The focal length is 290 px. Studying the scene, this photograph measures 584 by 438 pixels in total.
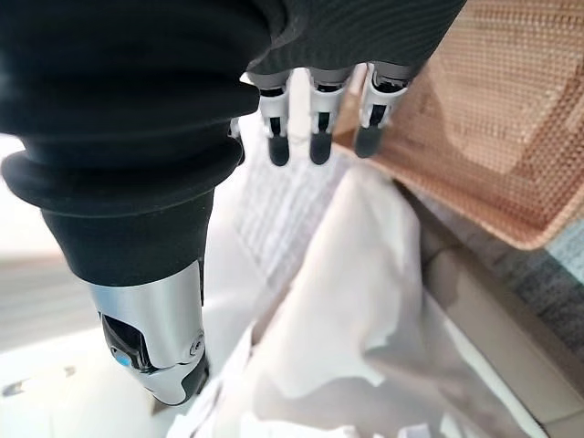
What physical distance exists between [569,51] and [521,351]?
1.216 ft

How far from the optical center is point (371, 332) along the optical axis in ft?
1.238

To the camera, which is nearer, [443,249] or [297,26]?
[297,26]

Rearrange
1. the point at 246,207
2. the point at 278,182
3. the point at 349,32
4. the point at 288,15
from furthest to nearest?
the point at 246,207 > the point at 278,182 > the point at 349,32 > the point at 288,15

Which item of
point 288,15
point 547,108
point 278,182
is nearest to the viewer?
point 288,15

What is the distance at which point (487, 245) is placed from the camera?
53.5cm

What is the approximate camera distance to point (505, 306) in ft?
1.216

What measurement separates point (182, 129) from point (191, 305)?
0.144ft

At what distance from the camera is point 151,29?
0.043m

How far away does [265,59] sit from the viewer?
101mm

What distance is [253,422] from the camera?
0.504m

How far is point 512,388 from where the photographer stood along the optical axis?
1.118 feet

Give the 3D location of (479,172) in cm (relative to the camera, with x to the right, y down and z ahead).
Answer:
(29.9, -8.9, 43.5)

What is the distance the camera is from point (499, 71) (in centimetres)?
40.6

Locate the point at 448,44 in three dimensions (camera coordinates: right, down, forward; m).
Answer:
(0.263, -0.296, 0.452)

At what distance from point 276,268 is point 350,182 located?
706 millimetres

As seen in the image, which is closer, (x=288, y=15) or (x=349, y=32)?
(x=288, y=15)

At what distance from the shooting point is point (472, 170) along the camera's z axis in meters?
0.443

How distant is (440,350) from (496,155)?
28.8 centimetres

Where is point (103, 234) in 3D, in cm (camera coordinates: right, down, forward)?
(-3.3, 0.1, 5.4)

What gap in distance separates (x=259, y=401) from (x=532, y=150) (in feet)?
1.839

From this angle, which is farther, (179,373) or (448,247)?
(448,247)

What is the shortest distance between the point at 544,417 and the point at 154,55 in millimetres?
484
